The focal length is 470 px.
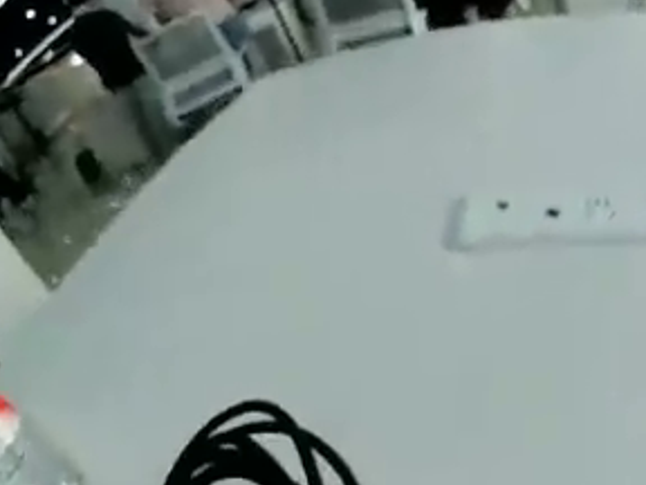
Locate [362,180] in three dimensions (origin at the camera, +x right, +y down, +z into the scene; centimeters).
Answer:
(3.2, -5.1, 38.6)

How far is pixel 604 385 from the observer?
0.544 feet

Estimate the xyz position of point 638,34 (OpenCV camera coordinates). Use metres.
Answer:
(0.416, -0.310, 0.502)

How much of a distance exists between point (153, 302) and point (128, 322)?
2.6 cm

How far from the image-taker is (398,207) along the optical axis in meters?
0.332

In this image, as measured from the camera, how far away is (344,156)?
441mm

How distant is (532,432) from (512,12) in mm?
2530

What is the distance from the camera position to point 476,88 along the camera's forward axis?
0.476 meters

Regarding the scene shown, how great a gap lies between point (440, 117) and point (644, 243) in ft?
0.834

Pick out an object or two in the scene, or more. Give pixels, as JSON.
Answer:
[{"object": "coiled black cable", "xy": [254, 472]}]

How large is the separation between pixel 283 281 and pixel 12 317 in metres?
1.707

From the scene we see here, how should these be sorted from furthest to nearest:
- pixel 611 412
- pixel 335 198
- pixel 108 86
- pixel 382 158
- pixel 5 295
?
pixel 108 86
pixel 5 295
pixel 382 158
pixel 335 198
pixel 611 412

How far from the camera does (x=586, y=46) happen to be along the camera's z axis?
50.3 cm

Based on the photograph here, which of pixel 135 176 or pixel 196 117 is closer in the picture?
pixel 196 117

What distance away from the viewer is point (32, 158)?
441.8cm

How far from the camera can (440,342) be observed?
220 mm

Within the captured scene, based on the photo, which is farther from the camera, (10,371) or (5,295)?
(5,295)

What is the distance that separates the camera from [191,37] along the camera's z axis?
7.487ft
